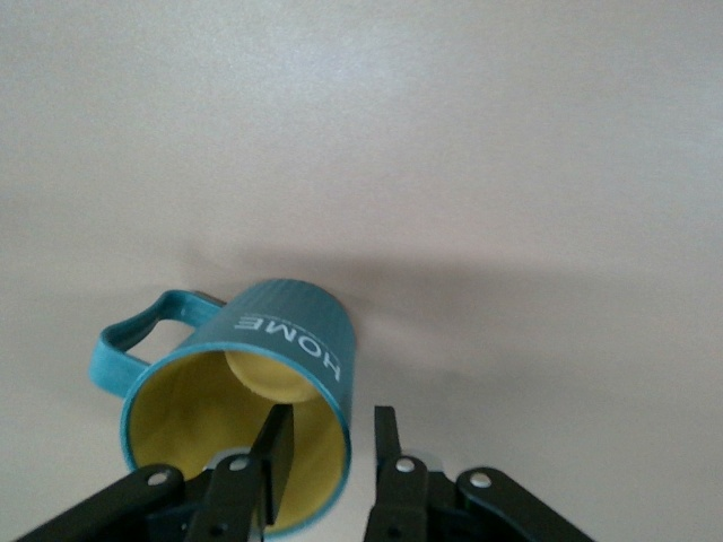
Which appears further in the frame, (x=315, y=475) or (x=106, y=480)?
(x=106, y=480)

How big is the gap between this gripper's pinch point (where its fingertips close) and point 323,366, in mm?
26

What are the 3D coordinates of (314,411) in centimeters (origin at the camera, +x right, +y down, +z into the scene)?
(-2.5, 7.0, 21.9)

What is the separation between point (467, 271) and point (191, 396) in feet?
0.497

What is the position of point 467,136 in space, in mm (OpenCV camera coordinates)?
(52, -69, 219)

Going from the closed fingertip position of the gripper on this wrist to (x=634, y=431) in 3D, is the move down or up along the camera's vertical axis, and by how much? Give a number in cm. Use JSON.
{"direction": "down", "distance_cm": 3.5}

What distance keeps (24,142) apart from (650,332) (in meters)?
0.351

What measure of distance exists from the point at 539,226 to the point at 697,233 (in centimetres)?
8.4

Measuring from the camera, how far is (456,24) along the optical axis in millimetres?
207

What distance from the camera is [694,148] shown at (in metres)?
0.219

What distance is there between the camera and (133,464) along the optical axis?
0.154 meters

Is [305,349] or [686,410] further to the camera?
[686,410]

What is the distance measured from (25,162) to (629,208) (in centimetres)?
31.6

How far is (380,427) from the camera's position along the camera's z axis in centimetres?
14.0

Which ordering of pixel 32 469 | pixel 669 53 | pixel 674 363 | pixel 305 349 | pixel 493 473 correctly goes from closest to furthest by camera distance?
pixel 493 473, pixel 305 349, pixel 669 53, pixel 674 363, pixel 32 469

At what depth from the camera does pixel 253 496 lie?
0.105m

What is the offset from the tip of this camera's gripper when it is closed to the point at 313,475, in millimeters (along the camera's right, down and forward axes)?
(-9, 21, 9)

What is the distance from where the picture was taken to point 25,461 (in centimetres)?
27.1

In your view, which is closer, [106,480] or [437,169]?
[437,169]

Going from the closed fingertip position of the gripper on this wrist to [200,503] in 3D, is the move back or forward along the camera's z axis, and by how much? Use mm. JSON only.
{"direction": "back", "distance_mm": 57}

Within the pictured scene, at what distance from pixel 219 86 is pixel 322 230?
0.288 feet

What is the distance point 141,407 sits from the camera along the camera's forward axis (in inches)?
6.33

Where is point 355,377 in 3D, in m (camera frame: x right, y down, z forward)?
(-0.005, 0.061, 0.252)

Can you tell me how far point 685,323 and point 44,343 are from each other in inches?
14.33

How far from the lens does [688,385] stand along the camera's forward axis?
0.820 ft

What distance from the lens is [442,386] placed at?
253mm

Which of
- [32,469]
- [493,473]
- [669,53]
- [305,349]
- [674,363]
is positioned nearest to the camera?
[493,473]
